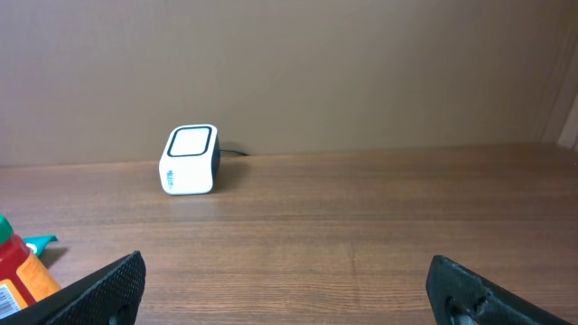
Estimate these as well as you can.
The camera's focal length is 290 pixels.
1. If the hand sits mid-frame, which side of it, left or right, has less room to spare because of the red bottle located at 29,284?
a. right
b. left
b
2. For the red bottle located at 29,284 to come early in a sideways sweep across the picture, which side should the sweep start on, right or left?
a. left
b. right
a
